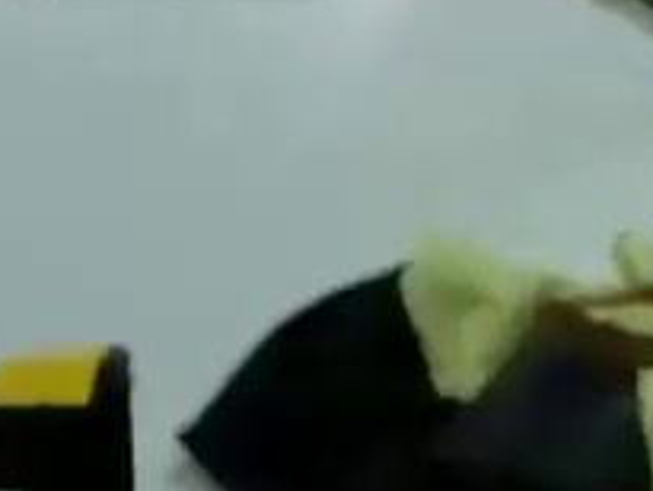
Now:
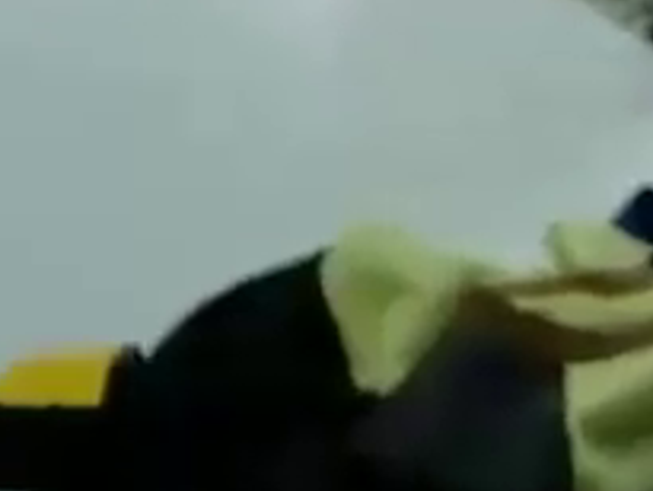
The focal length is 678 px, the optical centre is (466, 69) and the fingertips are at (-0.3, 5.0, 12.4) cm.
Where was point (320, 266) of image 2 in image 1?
[400, 279]
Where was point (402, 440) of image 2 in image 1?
[483, 444]
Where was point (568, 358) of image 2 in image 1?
[640, 364]
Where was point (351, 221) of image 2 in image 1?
[424, 237]
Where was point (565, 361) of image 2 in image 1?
[638, 367]
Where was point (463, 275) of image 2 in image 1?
[538, 288]
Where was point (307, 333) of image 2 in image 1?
[388, 343]
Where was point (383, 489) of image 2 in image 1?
out of view
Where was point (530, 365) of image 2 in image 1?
[604, 371]
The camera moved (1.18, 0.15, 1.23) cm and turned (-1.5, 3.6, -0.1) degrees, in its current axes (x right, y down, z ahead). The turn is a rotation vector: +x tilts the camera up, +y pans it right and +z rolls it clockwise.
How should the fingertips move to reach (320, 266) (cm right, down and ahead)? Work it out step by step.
In image 1: (400, 279)
Lens distortion: too large to triangulate
Estimated depth ≈ 23.7 cm
Right of the camera ≈ -5.4 cm
Down from the camera ≈ 7.2 cm
Offset = (right, down, depth) − fingertips = (-5.4, 7.2, 23.7) − (-0.3, 5.0, 12.4) = (-5.1, 2.2, 11.3) cm
Would closing now pinch that exact spot? no
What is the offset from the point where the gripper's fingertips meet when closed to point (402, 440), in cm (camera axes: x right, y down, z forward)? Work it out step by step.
In image 1: (483, 444)
Lens distortion: too large to triangulate
Estimated depth ≈ 16.5 cm
Right of the camera ≈ -1.7 cm
Down from the camera ≈ 10.1 cm
Offset = (right, down, depth) − fingertips = (-1.7, 10.1, 16.5) − (-0.3, 5.0, 12.4) = (-1.4, 5.1, 4.1) cm
Would closing now pinch that exact spot? no
